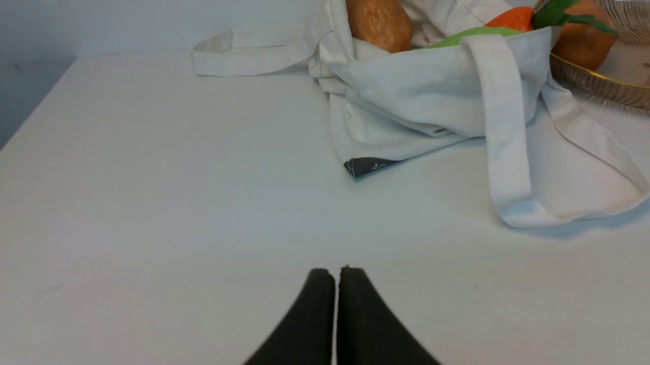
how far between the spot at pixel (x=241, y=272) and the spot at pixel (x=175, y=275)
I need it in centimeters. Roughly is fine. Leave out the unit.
4

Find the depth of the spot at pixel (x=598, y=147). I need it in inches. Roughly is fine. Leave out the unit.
14

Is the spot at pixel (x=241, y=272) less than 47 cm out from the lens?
yes

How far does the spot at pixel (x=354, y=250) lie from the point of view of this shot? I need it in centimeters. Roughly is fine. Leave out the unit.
31

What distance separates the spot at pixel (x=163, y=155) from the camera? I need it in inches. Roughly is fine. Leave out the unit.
16

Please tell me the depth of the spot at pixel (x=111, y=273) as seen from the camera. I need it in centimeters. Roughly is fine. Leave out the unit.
30

